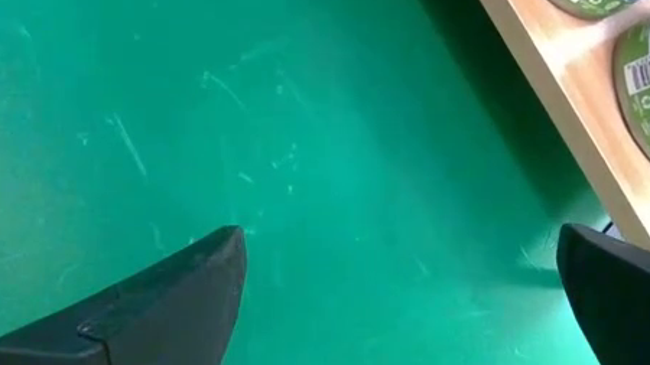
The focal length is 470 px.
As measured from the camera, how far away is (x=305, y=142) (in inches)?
6.99

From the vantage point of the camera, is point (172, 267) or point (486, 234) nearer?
point (172, 267)

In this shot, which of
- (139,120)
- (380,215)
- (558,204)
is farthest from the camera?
(558,204)

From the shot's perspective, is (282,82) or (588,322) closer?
(588,322)

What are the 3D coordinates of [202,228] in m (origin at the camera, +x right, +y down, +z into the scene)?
(-0.039, 0.015, 0.155)

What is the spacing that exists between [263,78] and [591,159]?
13.7cm

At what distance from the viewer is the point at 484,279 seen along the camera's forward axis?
0.196 m

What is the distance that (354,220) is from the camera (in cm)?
17.8

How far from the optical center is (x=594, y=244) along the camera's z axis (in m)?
0.089

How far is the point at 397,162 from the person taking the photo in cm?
19.3

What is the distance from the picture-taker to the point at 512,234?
208 millimetres

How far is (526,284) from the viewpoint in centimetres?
20.4

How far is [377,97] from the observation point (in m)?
0.197

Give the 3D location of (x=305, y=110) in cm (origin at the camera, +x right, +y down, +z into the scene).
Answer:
(-0.7, -2.8, 18.1)

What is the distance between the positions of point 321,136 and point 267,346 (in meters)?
0.078

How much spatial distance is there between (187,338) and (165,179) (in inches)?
3.23

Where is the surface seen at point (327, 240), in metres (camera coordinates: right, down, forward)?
(0.001, 0.021, 0.171)

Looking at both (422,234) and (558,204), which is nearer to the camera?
(422,234)

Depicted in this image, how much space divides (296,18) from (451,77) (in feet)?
0.259

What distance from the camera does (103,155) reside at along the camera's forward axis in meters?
0.148

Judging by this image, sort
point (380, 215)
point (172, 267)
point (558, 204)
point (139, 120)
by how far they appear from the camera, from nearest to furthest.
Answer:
point (172, 267)
point (139, 120)
point (380, 215)
point (558, 204)

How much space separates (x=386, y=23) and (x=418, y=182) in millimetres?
75

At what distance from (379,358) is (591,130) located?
0.124m
